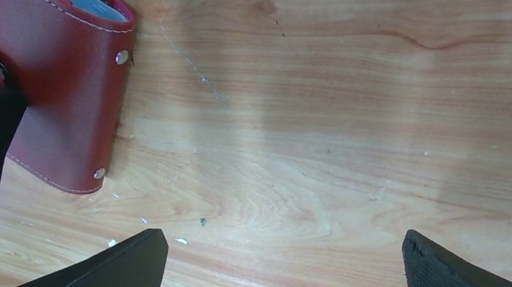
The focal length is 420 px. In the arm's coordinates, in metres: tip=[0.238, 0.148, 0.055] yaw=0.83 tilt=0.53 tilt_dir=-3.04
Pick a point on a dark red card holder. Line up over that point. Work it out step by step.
Dark red card holder: at (42, 47)
Going straight down, the gripper lands at: (320, 186)
Error right in the image ≈ -0.114 m
Error up in the image ≈ 0.054 m
Image right, in the arm's axes = (cos(yaw), sin(yaw)) = (cos(0.83), sin(0.83)) = (0.675, 0.738)
Image up, in the arm's axes = (-sin(yaw), cos(yaw)) = (-0.738, 0.675)
Move = error right × image right + error up × image up = -0.114 × (0.675, 0.738) + 0.054 × (-0.738, 0.675) = (-0.117, -0.048) m
Goal = tip + move = (0.238, 0.148) + (-0.117, -0.048) = (0.121, 0.100) m
Length of the move = √((-0.117)² + (-0.048)²) = 0.126 m
Lined up to begin with (within 0.02 m)? 0.126 ≥ 0.02, so no
